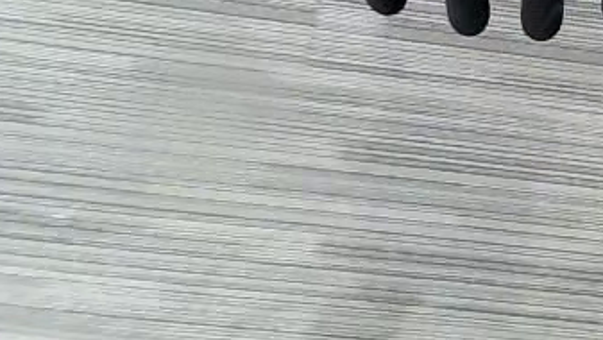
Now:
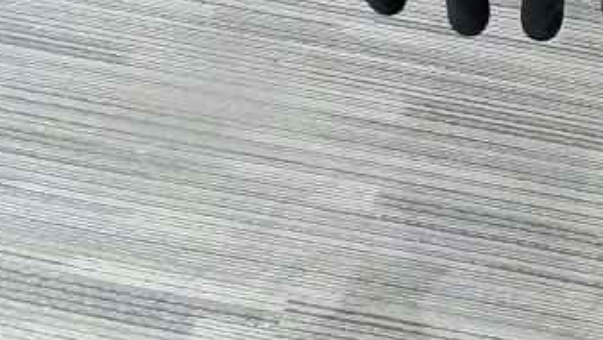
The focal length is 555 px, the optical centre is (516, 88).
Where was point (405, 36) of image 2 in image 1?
[338, 79]
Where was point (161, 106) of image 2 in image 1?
[80, 167]
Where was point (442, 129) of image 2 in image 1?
[383, 171]
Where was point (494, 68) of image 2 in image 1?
[431, 106]
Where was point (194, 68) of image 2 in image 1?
[114, 125]
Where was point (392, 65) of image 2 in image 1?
[327, 109]
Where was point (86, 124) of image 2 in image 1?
out of view
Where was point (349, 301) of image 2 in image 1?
out of view
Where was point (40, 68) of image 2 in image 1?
out of view
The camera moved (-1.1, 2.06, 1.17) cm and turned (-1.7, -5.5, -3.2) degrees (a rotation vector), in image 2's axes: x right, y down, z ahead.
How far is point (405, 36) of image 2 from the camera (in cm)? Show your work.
In image 1: (338, 79)
Lens distortion: small
Without the rotation = (338, 79) rotated by (1.7, 5.5, 3.2) degrees = (396, 55)
Disparity in y = 55 − 36 = 19 px
Pixels from centre = 55 − 88 = -33 px
Depth = (focal length × move down − pixels from centre × move ahead) / disparity = (555 × 2.06 − (-33) × 1.17) / 19 = (1143.3 − (-38.61)) / 19 = 1181.91 / 19 = 62.2 cm
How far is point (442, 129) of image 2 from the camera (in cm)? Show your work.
In image 1: (383, 171)
Lens distortion: small
Without the rotation = (383, 171) rotated by (1.7, 5.5, 3.2) degrees = (435, 147)
Disparity in y = 147 − 129 = 18 px
Pixels from centre = 147 − 88 = 59 px
Depth = (focal length × move down − pixels from centre × move ahead) / disparity = (555 × 2.06 − 59 × 1.17) / 18 = (1143.3 − 69.03) / 18 = 1074.27 / 18 = 59.7 cm
